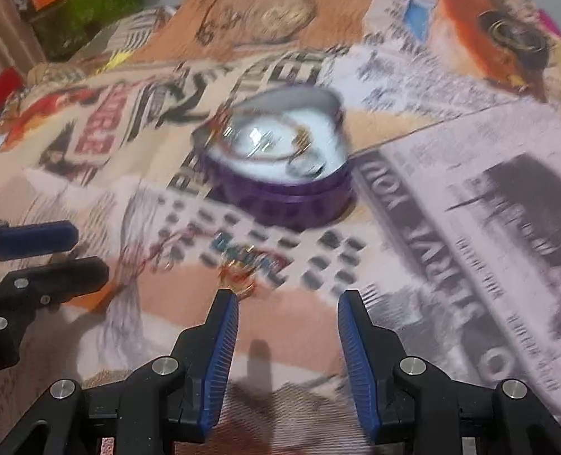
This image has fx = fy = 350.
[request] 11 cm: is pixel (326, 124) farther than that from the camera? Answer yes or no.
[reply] Yes
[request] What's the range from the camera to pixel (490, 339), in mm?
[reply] 130 mm
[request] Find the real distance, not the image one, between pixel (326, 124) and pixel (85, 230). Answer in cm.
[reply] 17.1 cm
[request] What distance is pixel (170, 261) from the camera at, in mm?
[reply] 180 mm
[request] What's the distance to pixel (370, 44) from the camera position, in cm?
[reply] 40.9 cm
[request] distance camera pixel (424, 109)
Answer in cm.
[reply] 24.1 cm
